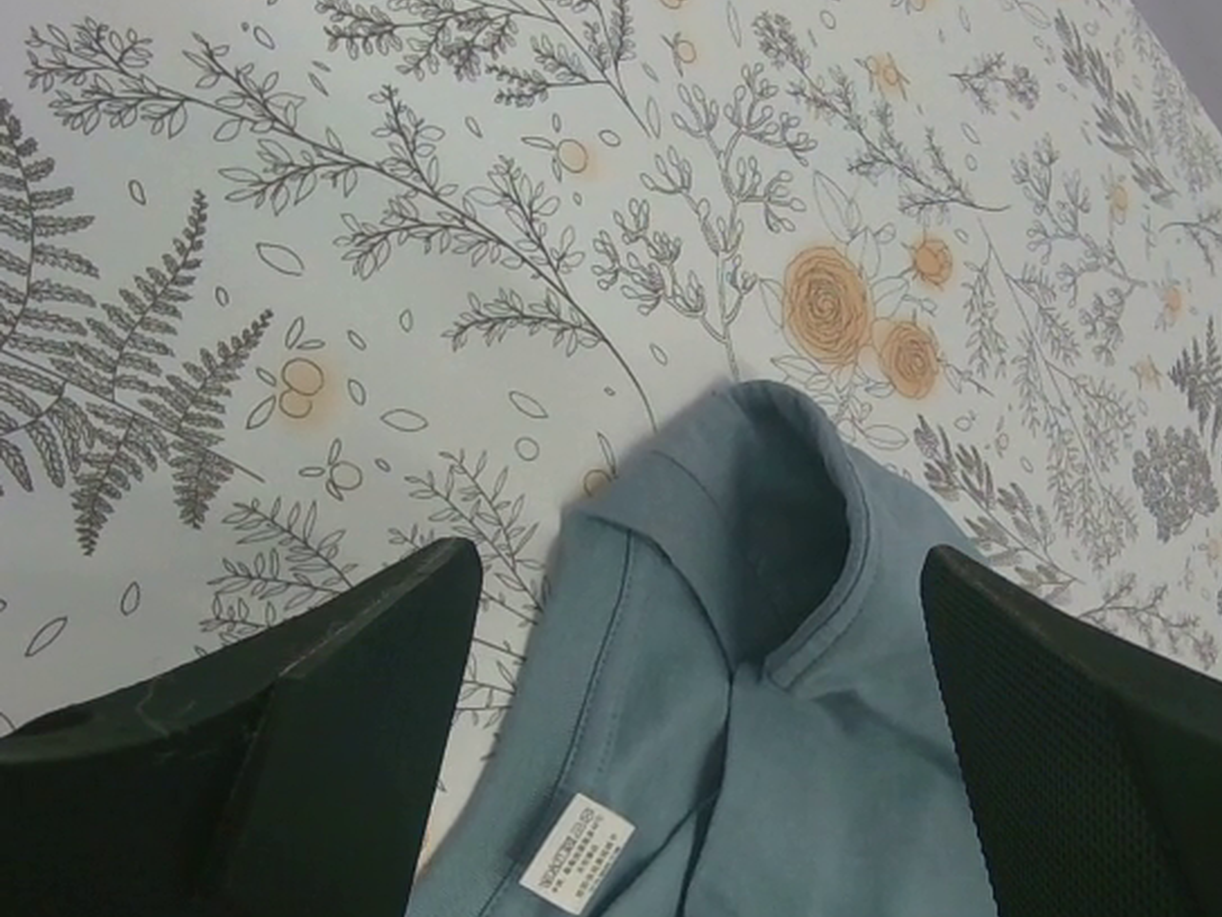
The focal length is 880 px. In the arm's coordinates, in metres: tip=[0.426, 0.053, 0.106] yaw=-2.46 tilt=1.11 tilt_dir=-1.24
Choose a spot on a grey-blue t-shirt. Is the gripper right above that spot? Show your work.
Grey-blue t-shirt: at (722, 778)
Where the gripper would land: (492, 560)
Error right in the image ≈ 0.071 m
Error up in the image ≈ -0.062 m
Image right, in the arm's axes = (cos(yaw), sin(yaw)) = (cos(-2.46), sin(-2.46)) = (-0.777, -0.630)
Image up, in the arm's axes = (-sin(yaw), cos(yaw)) = (0.630, -0.777)
Move = error right · image right + error up · image up = 0.071 · (-0.777, -0.630) + (-0.062) · (0.630, -0.777) = (-0.094, 0.003) m
New position = tip + move = (0.426, 0.053) + (-0.094, 0.003) = (0.332, 0.056) m
Distance to move = √((-0.094)² + 0.003²) = 0.094 m
Lined up (within 0.02 m)? 0.094 ≥ 0.02, so no
